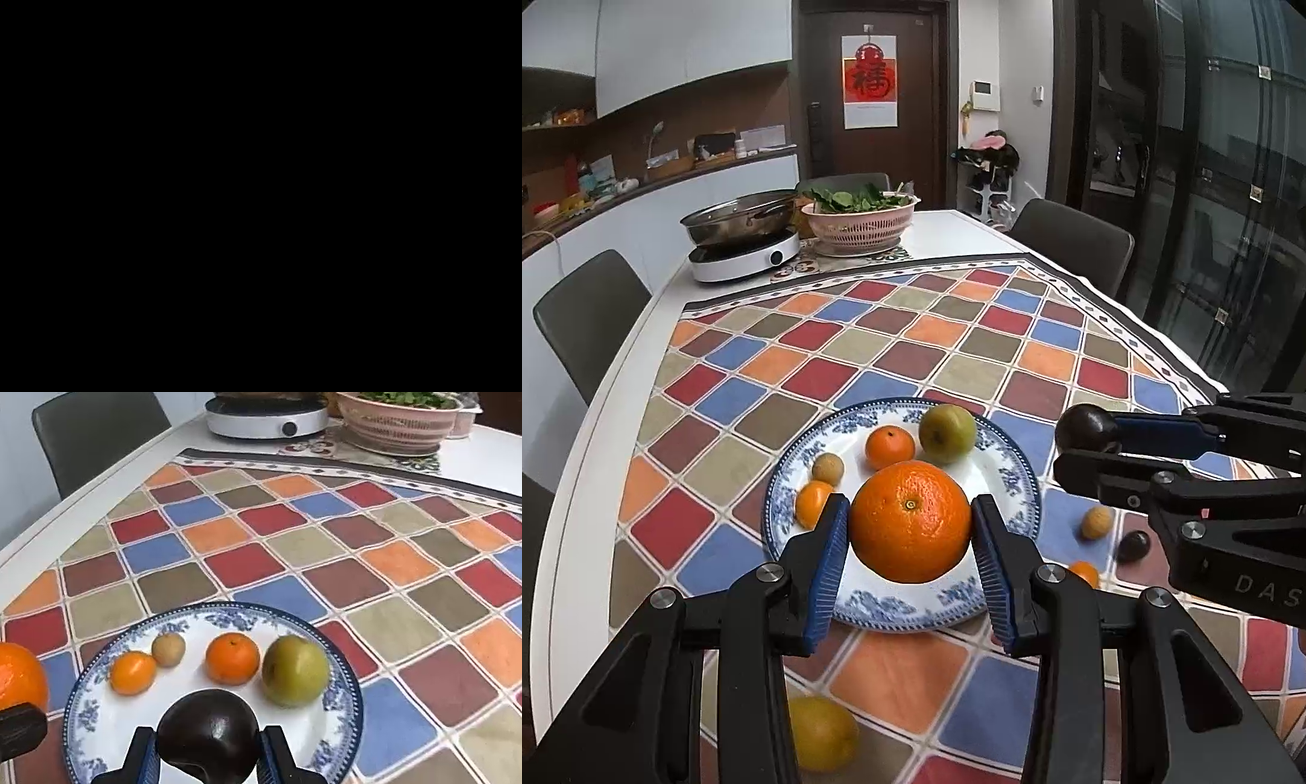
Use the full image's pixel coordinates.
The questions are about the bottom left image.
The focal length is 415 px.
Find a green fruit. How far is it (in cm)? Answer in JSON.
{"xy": [296, 670], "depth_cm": 26.8}
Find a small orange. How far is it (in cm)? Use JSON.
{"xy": [133, 672], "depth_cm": 30.7}
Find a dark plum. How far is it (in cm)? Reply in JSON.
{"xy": [210, 747], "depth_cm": 10.9}
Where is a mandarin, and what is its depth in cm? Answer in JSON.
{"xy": [232, 659], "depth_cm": 29.9}
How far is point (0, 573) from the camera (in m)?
0.49
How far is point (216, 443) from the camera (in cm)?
74.1
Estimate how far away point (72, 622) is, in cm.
39.9
